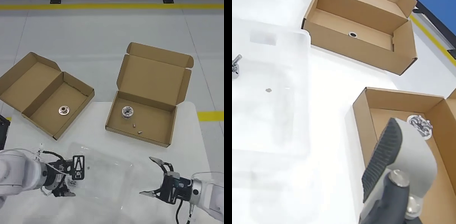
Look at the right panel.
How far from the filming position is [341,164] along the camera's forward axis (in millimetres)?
374

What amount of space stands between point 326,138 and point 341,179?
3.33 inches

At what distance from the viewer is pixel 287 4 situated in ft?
1.923

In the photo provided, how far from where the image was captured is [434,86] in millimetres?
1592

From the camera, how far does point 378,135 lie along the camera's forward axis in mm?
437

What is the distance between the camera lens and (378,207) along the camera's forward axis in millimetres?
75

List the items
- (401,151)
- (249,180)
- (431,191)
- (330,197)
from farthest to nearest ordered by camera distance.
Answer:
(431,191)
(330,197)
(249,180)
(401,151)

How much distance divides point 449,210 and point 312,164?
295 millimetres

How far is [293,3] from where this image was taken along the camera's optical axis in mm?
602

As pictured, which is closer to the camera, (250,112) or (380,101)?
(250,112)

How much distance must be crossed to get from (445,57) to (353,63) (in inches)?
65.29

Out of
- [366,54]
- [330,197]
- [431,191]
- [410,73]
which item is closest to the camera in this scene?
[330,197]

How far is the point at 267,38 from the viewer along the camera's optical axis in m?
0.381

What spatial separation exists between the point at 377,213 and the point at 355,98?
1.352 ft

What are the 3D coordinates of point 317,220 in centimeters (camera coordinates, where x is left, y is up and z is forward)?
(4.3, -18.5, 30.5)

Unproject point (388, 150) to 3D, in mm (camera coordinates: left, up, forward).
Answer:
(-21, -19, 96)

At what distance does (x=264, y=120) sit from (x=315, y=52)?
0.867ft

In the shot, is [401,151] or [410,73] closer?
[401,151]

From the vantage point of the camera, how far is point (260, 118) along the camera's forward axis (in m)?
0.348

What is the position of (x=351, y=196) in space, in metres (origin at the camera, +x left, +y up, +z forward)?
(-0.013, -0.159, 0.350)

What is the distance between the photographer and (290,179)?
0.318 metres

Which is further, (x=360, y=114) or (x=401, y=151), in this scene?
(x=360, y=114)

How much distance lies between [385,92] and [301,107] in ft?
0.631
